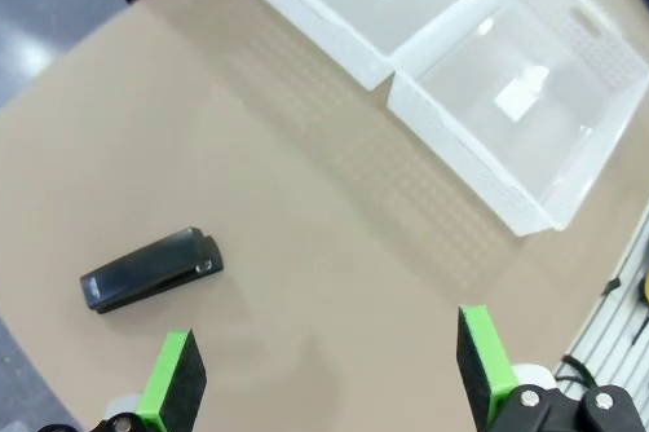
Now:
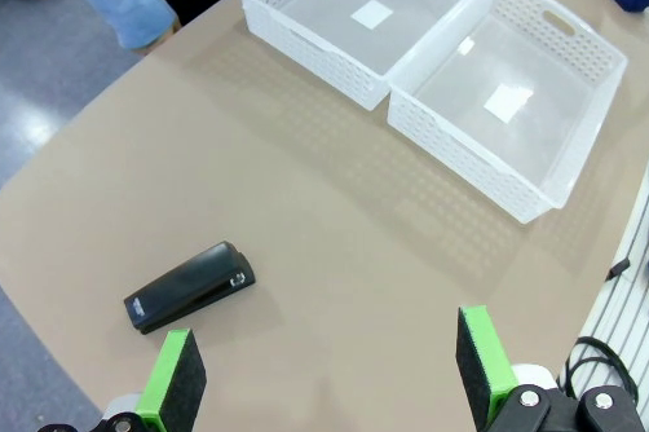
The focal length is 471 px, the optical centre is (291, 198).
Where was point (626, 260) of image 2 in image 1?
[617, 278]
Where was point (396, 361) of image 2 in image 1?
[363, 369]
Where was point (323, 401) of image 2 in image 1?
[282, 403]
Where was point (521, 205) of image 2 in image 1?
[519, 217]
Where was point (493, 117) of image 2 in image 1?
[502, 113]
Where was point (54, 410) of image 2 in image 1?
[22, 351]
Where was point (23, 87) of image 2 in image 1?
[19, 17]
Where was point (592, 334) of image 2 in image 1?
[571, 352]
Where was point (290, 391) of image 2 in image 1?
[247, 389]
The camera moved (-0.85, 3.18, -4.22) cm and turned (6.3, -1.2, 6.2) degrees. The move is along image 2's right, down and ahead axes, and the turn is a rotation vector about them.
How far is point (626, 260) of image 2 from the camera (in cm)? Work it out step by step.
Same point in image 1: (617, 278)
Lens distortion: too large to triangulate
Depth by eye ≈ 57.6 cm
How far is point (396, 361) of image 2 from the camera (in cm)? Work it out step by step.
Same point in image 1: (363, 369)
Lens distortion: too large to triangulate
Depth by eye ≈ 41.3 cm
